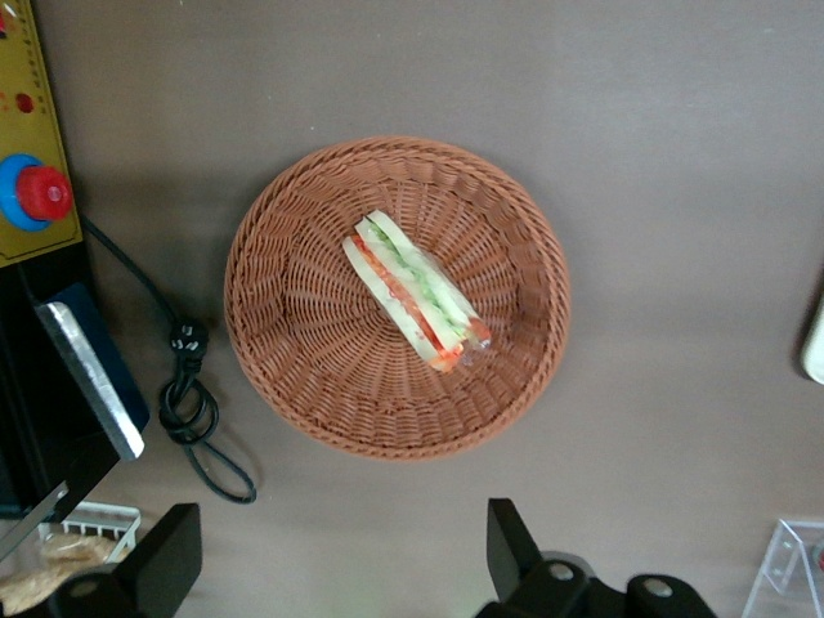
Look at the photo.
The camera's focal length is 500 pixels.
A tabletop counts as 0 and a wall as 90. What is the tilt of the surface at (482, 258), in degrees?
Around 9 degrees
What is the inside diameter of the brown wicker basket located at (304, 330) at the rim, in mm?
Around 270 millimeters
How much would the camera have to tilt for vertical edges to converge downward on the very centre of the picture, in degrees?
Around 20 degrees
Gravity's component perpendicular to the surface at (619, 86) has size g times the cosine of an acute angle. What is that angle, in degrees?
Around 0 degrees
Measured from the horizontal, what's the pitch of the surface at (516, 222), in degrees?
Around 63 degrees
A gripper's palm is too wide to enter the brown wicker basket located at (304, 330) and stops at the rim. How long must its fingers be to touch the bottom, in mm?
Around 43 millimeters
